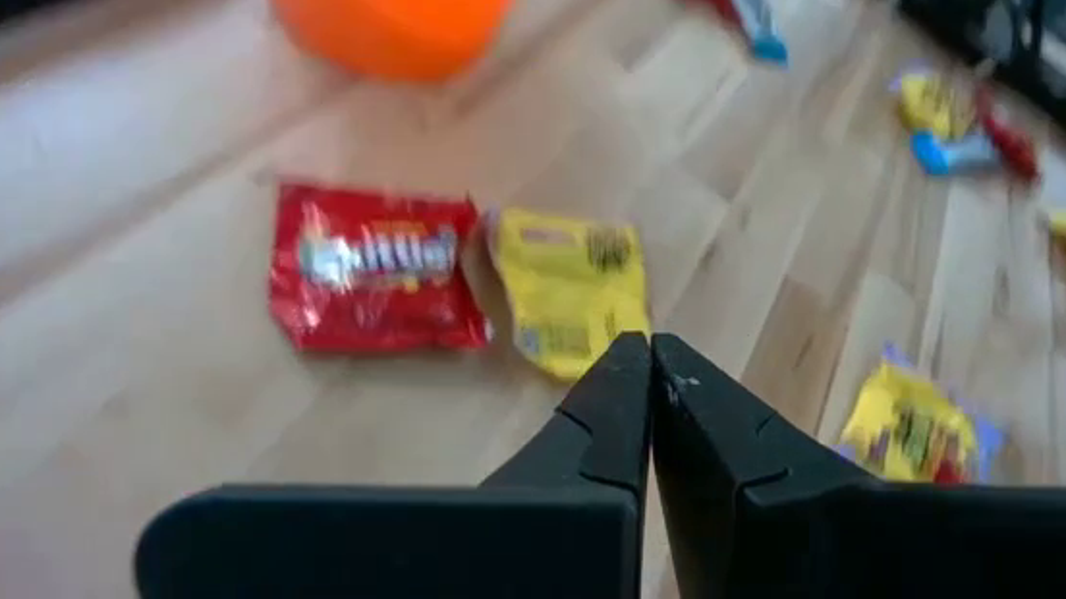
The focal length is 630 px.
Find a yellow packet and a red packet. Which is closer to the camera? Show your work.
Yellow packet: at (568, 261), depth ≈ 26.9 cm
Red packet: at (371, 296), depth ≈ 22.7 cm
Depths: 22.7 < 26.9
Closer to the camera: red packet
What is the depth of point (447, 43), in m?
0.287
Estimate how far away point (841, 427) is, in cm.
29.3
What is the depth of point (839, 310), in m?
0.336
